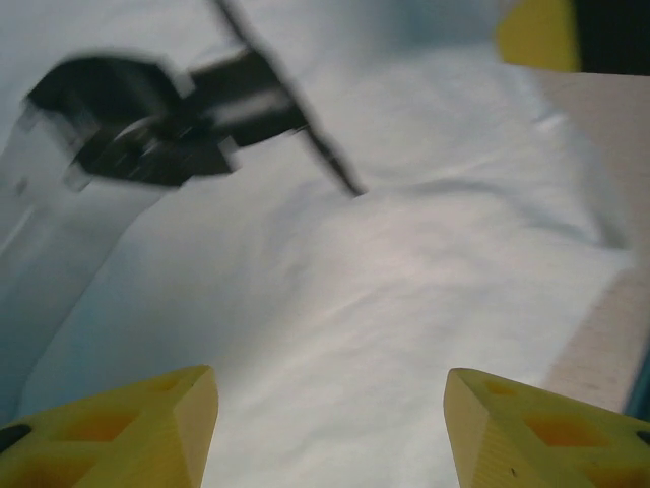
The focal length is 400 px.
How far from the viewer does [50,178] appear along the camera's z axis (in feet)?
0.421

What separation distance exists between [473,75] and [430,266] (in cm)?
14.0

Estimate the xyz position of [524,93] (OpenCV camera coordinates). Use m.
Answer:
(0.144, -0.108, 0.282)

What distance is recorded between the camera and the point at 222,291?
14.8 centimetres

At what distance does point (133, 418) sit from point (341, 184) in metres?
0.136

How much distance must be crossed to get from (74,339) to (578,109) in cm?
37.1

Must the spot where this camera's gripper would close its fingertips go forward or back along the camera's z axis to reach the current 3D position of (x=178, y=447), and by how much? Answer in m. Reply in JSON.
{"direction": "back", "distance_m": 0.020}

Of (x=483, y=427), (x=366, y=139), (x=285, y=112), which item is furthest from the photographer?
(x=366, y=139)

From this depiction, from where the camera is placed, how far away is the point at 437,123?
0.228 metres

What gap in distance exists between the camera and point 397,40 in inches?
8.95

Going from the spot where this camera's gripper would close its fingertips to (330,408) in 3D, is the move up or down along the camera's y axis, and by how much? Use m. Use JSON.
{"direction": "down", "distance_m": 0.032}

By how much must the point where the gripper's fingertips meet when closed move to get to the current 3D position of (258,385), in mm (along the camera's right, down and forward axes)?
(-26, 18, 53)

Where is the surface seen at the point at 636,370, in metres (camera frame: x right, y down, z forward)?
(0.219, 0.089, 0.275)

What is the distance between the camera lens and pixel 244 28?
0.178m

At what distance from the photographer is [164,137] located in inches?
5.75

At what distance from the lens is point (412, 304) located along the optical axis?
0.190 m

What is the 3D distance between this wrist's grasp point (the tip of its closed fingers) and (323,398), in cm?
7.0

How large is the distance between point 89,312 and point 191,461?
7.0cm

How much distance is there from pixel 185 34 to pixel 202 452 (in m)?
0.157

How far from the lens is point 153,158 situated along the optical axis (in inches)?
5.61

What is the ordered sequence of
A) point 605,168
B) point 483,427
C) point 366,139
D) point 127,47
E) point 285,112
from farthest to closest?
point 605,168, point 366,139, point 285,112, point 127,47, point 483,427

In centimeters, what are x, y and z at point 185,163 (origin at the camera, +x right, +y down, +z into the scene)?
(-5.3, -3.0, 15.0)

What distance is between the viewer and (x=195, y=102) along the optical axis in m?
0.158

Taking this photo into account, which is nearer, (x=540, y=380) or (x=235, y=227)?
(x=235, y=227)

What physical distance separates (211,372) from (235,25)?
0.502 feet

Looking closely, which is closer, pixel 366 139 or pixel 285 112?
pixel 285 112

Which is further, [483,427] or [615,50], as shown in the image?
[615,50]
